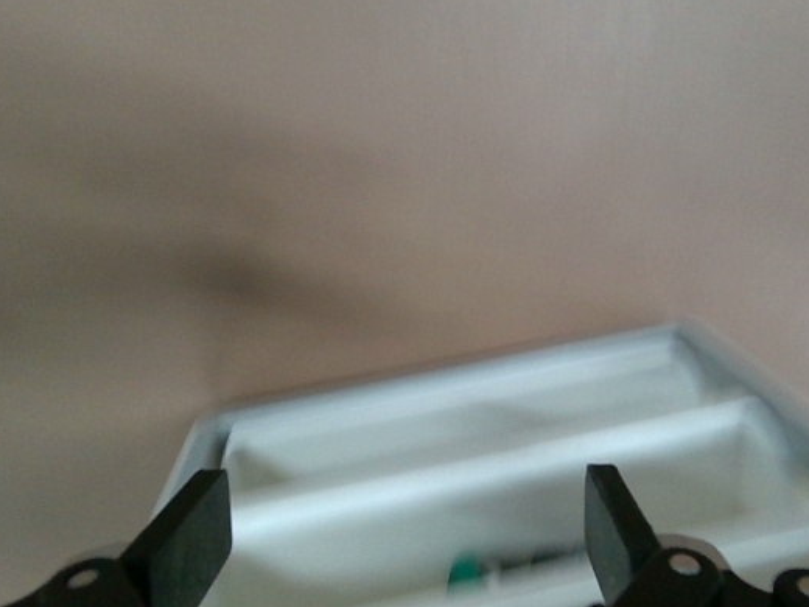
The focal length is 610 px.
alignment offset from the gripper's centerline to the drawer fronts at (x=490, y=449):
right: 1.1 inches, down: 1.3 inches
